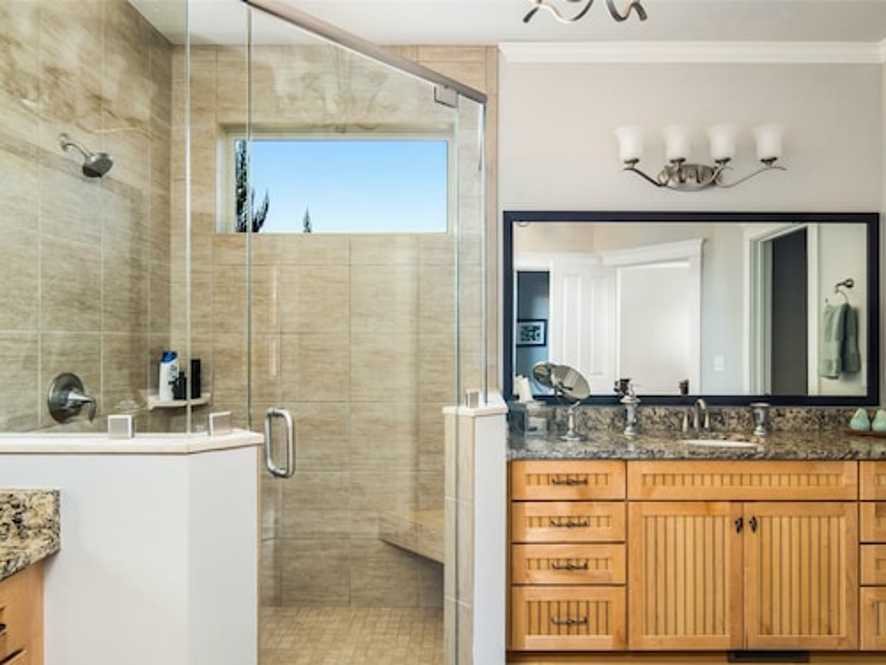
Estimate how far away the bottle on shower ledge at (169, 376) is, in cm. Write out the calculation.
Endpoints: (170, 349), (166, 401)
Physical span ≈ 11.4 cm
Span in pixels = √((170 − 166)² + (401 − 349)²) = 52 px
Focal length ≈ 790 px
Depth = focal length × physical span ÷ span in pixels = 790 × 11.4 ÷ 52 = 173.2 cm
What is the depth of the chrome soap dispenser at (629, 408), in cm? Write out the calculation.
Endpoints: (625, 378), (634, 438)
Physical span ≈ 27.2 cm
Span in pixels = √((634 − 625)² + (438 − 378)²) = 61 px
Depth = focal length × physical span ÷ span in pixels = 790 × 27.2 ÷ 61 = 352.3 cm
